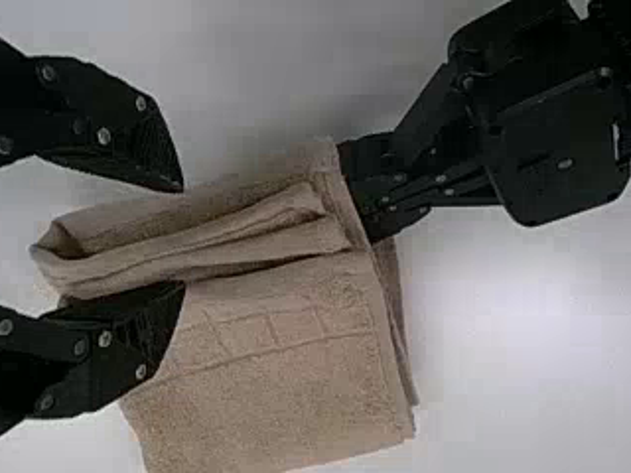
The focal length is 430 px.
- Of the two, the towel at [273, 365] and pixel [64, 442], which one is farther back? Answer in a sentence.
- Of the towel at [273, 365] and pixel [64, 442], the more remote from the camera is pixel [64, 442].
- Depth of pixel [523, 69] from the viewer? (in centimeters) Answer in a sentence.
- From where the picture was taken, pixel [523, 69] is about 13.9cm away.
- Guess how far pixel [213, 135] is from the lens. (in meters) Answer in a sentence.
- Along the camera's viewing axis, pixel [213, 135] is 0.234m out.
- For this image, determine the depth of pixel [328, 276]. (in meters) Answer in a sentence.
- Pixel [328, 276] sits 0.217m from the camera.
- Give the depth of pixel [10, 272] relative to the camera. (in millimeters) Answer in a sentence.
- From where the picture was taken, pixel [10, 272] is about 259mm away.
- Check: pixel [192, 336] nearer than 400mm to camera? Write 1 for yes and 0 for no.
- 1
